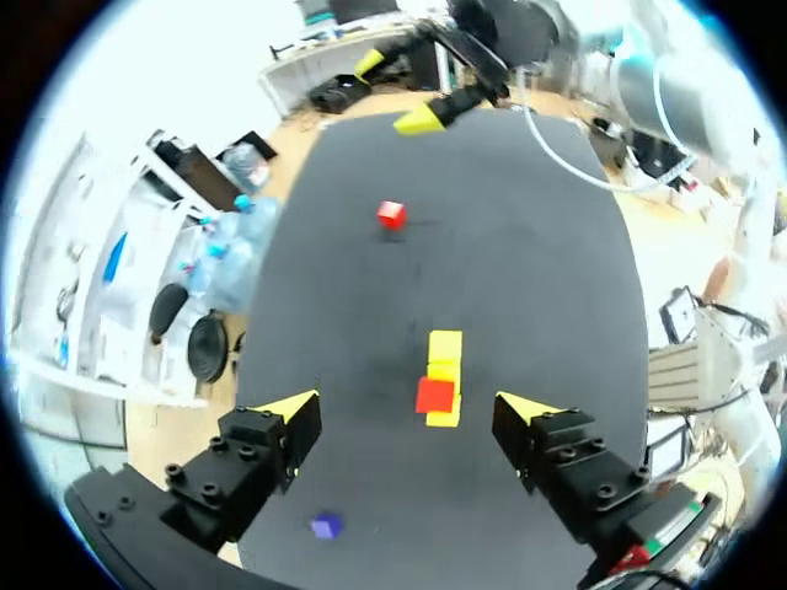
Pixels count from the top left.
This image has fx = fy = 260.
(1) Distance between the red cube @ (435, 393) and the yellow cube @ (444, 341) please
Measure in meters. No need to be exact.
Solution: They're about 0.06m apart.
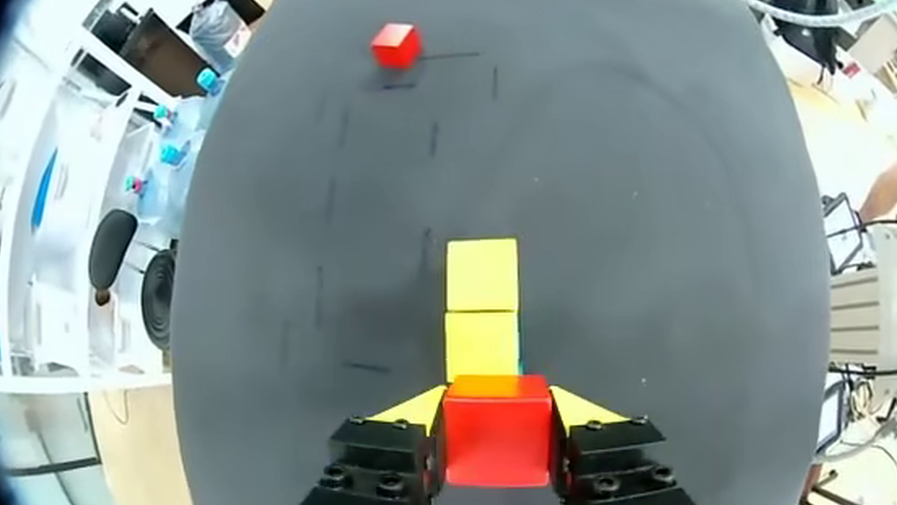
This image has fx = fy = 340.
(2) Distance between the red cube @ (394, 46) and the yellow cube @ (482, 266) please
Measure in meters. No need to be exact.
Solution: They're about 0.22m apart.
